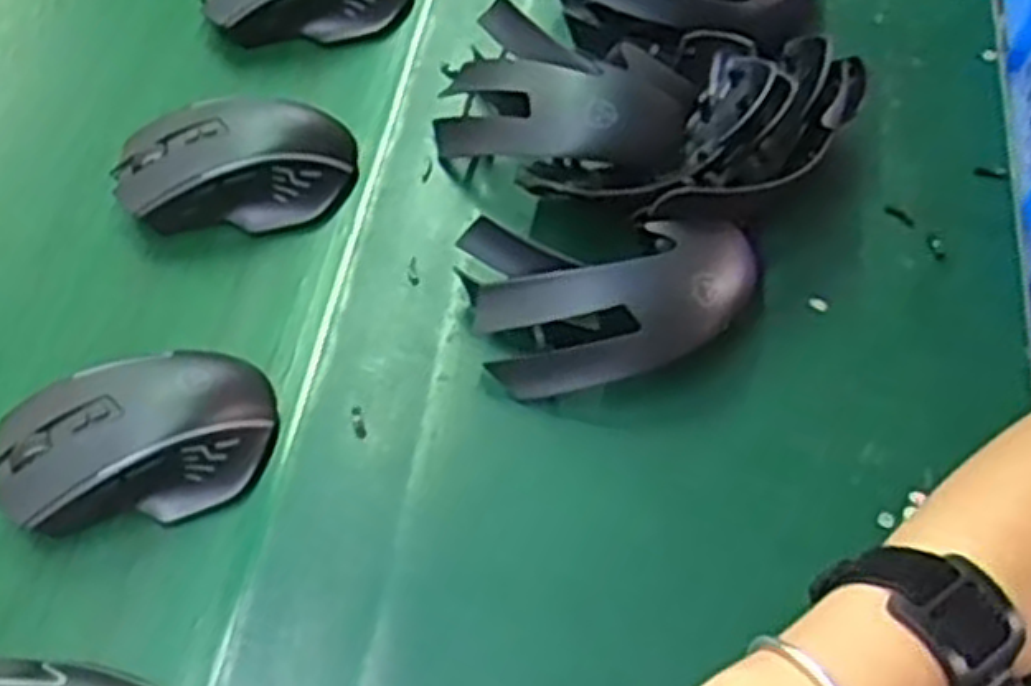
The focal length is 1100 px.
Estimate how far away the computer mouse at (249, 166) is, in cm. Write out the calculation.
Edges: (111, 172), (357, 176)
Physical span ≈ 12.1 cm
Span in pixels = √((357 - 111)² + (176 - 172)²) = 246 px
Distance from the camera = focal length · physical span / span in pixels = 1100 · 12.1 / 246 = 54.1 cm
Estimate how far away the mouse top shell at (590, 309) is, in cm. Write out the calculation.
Edges: (459, 275), (758, 281)
Physical span ≈ 12.5 cm
Span in pixels = √((758 - 459)² + (281 - 275)²) = 299 px
Distance from the camera = focal length · physical span / span in pixels = 1100 · 12.5 / 299 = 46.0 cm
